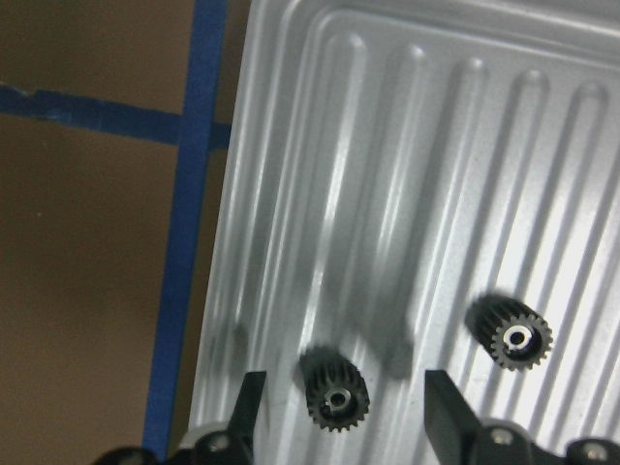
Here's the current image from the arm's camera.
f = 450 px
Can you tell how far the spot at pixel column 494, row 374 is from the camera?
16.3 centimeters
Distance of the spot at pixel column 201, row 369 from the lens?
15.9 centimeters
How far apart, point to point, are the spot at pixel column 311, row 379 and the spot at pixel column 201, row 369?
3.9 centimeters
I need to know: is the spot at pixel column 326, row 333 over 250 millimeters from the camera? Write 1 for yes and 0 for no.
0
